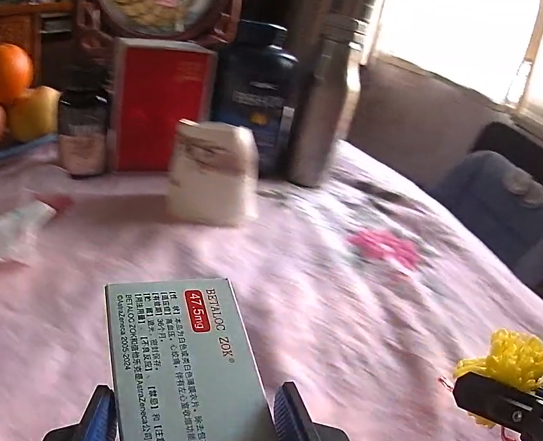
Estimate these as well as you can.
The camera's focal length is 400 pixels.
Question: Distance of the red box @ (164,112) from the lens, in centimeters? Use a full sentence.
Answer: From the viewpoint of this photo, the red box @ (164,112) is 39.5 centimeters away.

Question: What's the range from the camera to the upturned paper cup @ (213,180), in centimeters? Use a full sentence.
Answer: Measured from the camera, the upturned paper cup @ (213,180) is 33.3 centimeters away.

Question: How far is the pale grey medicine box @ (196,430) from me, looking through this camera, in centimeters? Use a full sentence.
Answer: The pale grey medicine box @ (196,430) lies at roughly 10.1 centimeters from the camera.

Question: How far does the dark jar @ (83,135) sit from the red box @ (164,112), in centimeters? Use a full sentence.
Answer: A string stretched from the red box @ (164,112) to the dark jar @ (83,135) would measure 8.6 centimeters.

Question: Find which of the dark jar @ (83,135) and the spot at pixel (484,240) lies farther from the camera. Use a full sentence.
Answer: Measured from the camera, the farther of the dark jar @ (83,135) and the spot at pixel (484,240) is the spot at pixel (484,240).

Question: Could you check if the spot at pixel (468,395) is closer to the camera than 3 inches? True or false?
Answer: False

